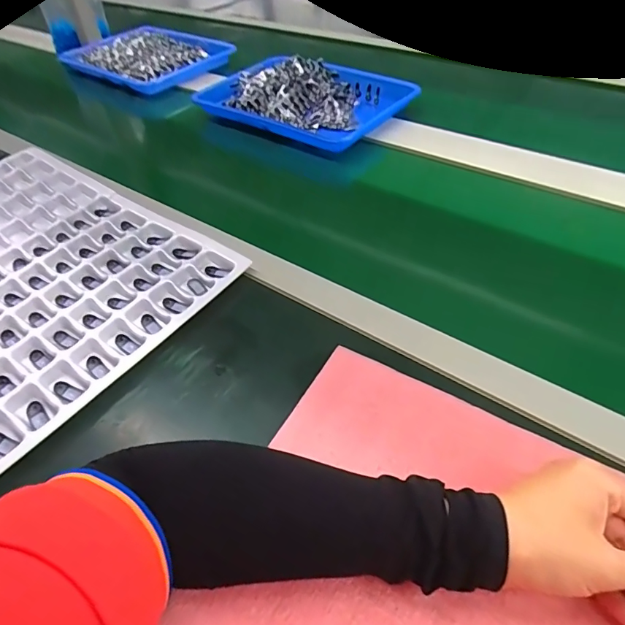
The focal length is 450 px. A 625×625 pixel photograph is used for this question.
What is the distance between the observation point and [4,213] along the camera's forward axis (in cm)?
61.6

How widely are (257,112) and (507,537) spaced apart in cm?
68.7

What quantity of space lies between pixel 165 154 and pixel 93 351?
949 mm

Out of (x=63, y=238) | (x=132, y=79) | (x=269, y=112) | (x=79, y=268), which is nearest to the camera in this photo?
(x=79, y=268)

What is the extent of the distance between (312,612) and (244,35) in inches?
55.11

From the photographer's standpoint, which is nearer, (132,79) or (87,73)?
(132,79)

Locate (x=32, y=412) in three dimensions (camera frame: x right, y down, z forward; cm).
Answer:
(-24.6, 8.8, 39.5)

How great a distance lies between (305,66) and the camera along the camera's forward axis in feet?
2.588

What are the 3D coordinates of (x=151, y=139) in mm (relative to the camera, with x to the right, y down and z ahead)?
(-443, -477, 1237)

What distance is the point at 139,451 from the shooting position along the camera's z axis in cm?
28.7

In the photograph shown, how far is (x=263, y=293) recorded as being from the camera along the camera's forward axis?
46.5 cm

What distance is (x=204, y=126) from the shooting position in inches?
40.84

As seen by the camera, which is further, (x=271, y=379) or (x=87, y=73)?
(x=87, y=73)

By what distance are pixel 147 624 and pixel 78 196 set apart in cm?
56.4

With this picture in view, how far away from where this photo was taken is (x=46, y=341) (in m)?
0.444

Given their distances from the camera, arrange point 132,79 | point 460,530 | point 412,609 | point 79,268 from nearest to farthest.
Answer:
point 460,530 → point 412,609 → point 79,268 → point 132,79

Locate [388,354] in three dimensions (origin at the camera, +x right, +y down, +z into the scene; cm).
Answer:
(6.9, 3.8, 40.5)

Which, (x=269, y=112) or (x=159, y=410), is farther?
(x=269, y=112)

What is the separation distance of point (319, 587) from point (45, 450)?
0.810 feet

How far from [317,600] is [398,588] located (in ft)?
0.166

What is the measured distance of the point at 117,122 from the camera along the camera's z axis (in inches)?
47.72

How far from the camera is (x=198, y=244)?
0.522 meters

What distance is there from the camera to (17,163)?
660 millimetres
